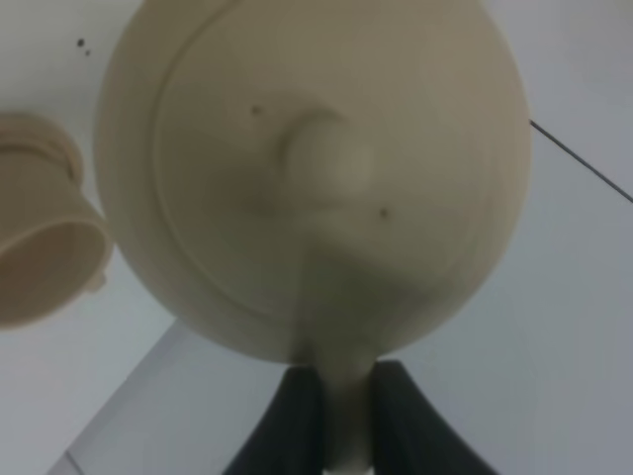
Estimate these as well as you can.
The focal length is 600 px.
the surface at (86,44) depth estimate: 8.0 inches
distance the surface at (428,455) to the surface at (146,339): 15.2 inches
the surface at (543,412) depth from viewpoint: 15.1 inches
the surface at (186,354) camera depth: 18.0 inches
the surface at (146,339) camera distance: 17.3 inches
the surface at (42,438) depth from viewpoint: 17.1 inches
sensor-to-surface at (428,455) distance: 3.3 inches
